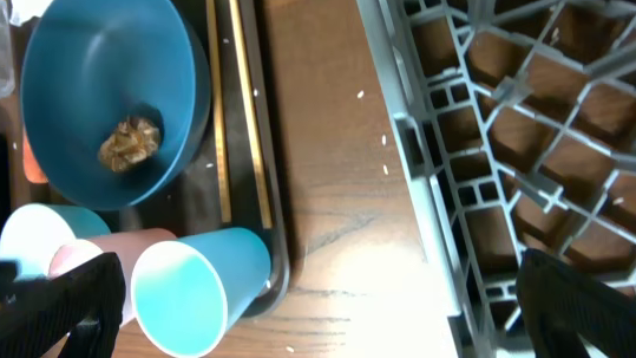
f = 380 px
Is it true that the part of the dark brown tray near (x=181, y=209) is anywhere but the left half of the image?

No

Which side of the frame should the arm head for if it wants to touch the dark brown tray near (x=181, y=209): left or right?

Left

